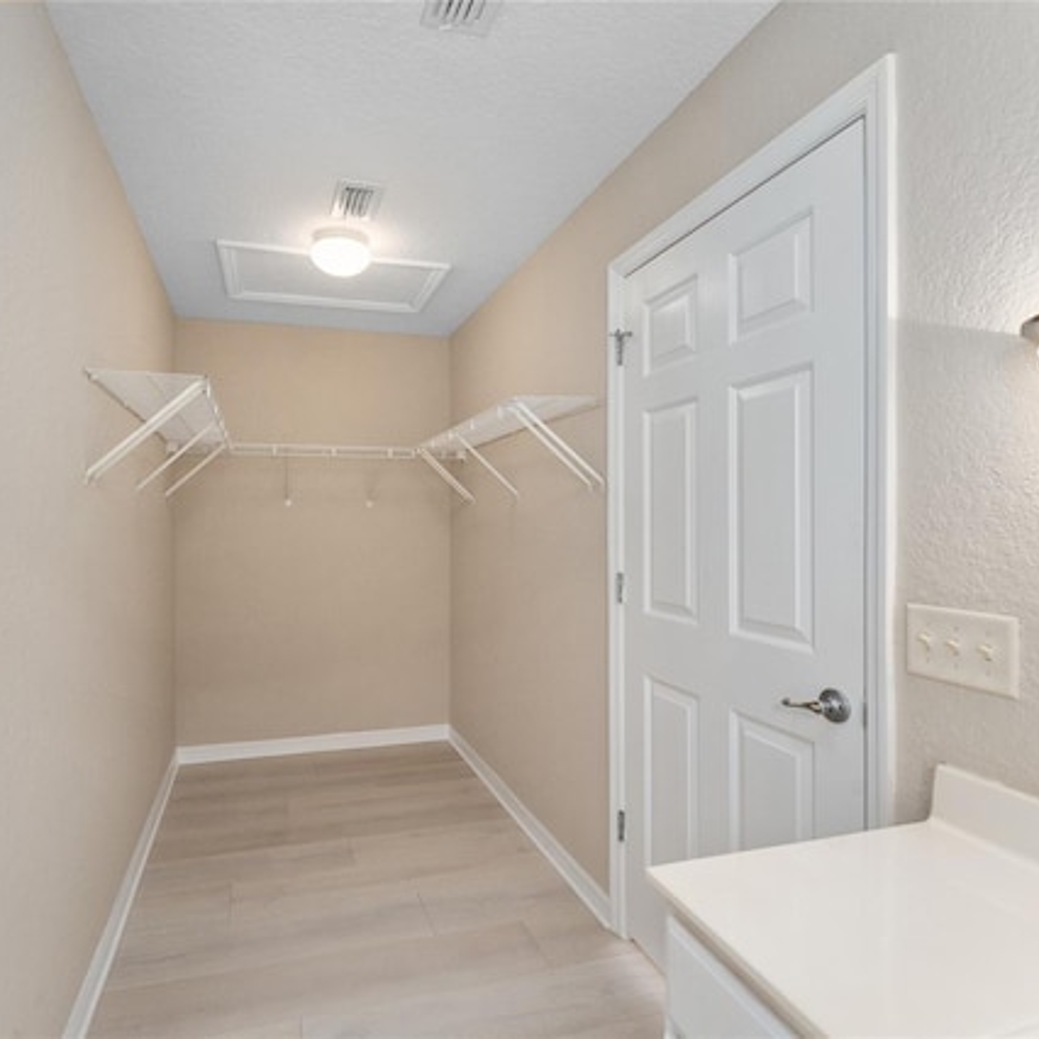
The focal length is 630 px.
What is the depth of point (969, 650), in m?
1.06
